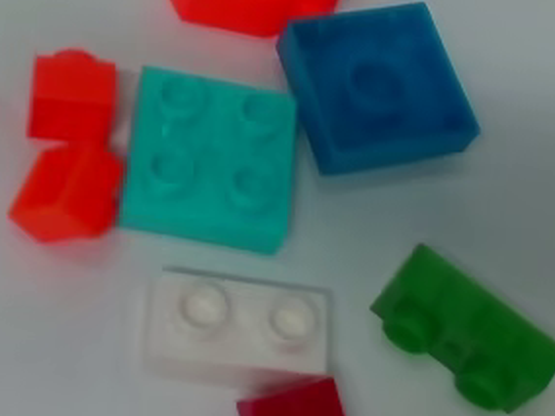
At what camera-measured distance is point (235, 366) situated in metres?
0.207

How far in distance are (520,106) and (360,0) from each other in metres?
0.041

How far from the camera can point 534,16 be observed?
268 millimetres

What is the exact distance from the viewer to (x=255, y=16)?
0.797ft

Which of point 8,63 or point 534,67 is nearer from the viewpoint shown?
point 8,63

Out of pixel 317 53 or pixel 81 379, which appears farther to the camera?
pixel 317 53

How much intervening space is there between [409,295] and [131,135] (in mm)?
59

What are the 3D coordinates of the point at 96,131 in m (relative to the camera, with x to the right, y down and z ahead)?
(-0.034, -0.014, 0.219)

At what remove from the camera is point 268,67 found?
246 mm

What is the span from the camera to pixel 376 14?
0.803ft

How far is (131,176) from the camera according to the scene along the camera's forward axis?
21.7 centimetres

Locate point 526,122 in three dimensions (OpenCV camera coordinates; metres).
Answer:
(0.052, -0.018, 0.256)

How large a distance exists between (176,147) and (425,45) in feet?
0.194

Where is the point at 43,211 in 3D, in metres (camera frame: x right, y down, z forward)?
(-0.041, 0.001, 0.205)

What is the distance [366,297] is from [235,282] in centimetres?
2.9

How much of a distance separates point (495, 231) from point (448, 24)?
49 millimetres

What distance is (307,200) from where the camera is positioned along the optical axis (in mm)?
235

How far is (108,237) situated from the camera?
22.0cm

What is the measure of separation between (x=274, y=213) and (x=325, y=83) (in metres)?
0.031

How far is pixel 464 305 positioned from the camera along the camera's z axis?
0.218 metres
